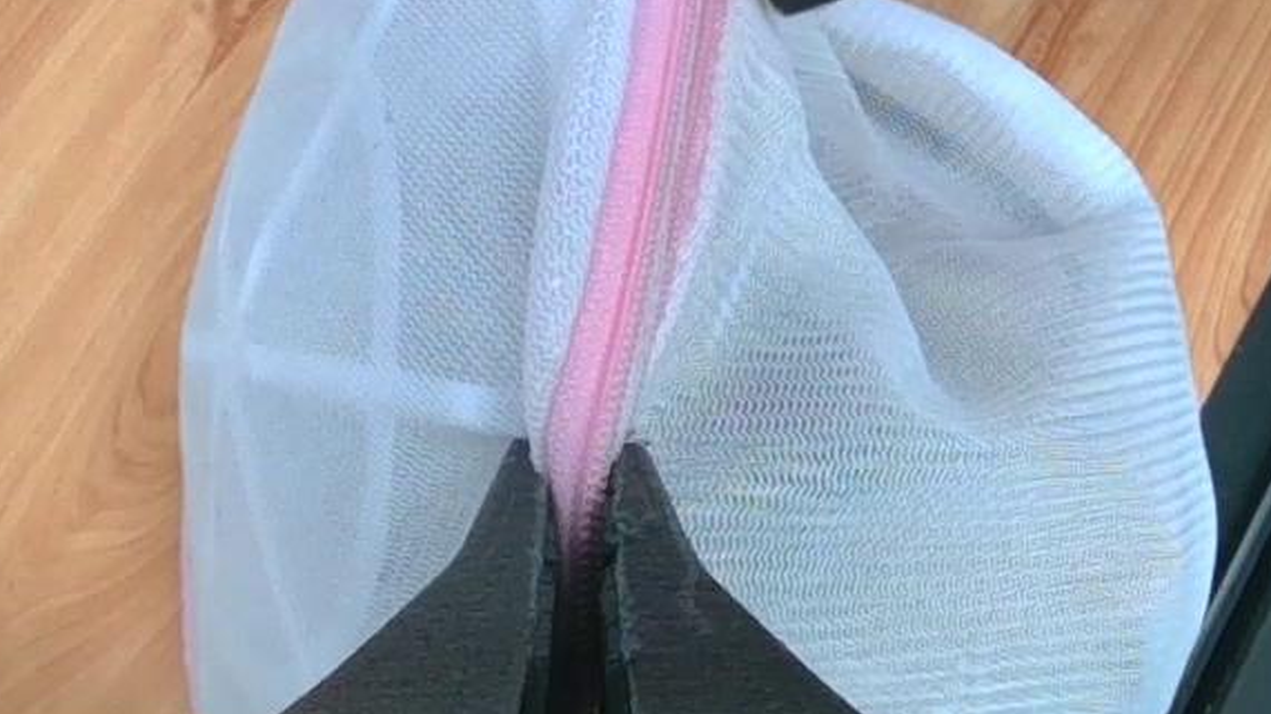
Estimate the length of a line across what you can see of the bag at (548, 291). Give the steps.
Actual size ≈ 13.1 cm
Endpoints: (201, 266), (1185, 339)
Size in pixels = sqrt((1185 - 201)^2 + (339 - 266)^2) = 987 px
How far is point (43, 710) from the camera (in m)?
0.258
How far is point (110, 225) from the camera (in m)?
0.275
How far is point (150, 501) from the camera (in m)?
0.266
